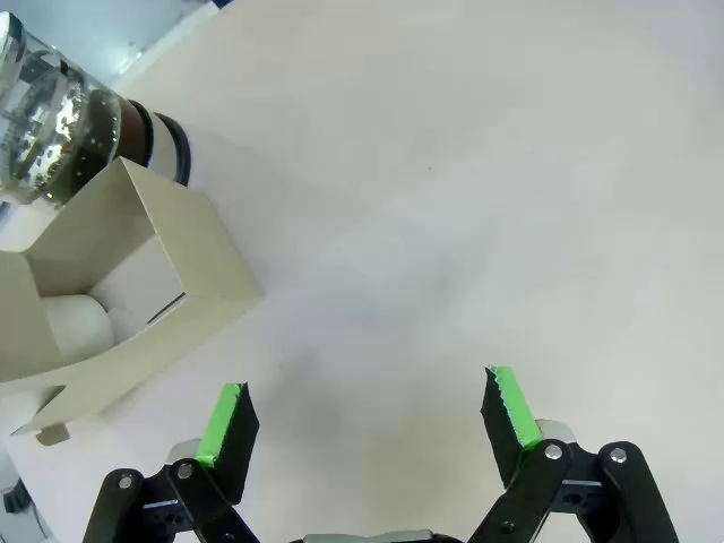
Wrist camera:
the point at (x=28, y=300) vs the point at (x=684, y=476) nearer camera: point at (x=28, y=300)
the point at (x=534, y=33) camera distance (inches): 9.5
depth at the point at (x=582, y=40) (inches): 9.3
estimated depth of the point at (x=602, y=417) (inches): 8.6
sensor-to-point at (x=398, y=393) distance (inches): 9.4
